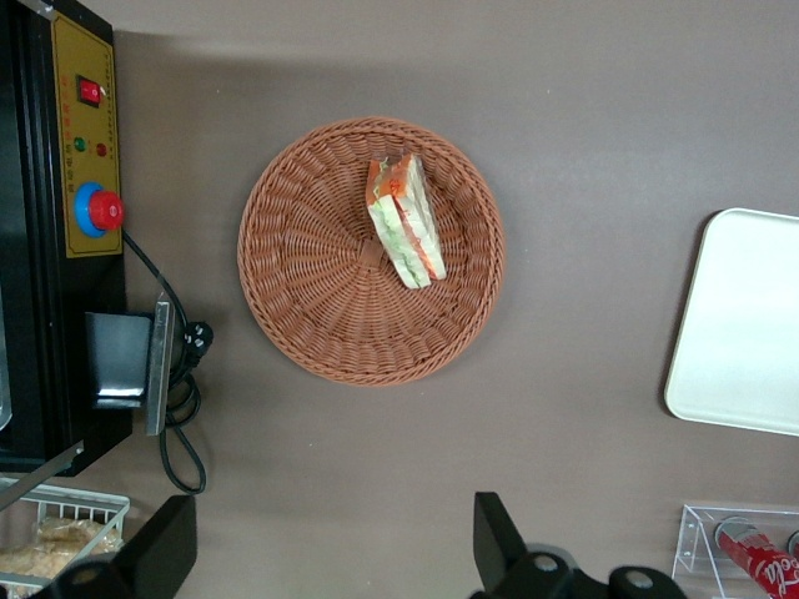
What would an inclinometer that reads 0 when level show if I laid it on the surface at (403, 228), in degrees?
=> 43
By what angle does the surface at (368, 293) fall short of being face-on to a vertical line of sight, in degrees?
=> 2
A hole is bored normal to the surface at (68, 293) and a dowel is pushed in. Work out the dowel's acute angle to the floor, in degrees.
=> 5
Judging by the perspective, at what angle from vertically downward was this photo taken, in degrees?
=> 8
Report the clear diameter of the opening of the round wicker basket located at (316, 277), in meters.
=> 0.275
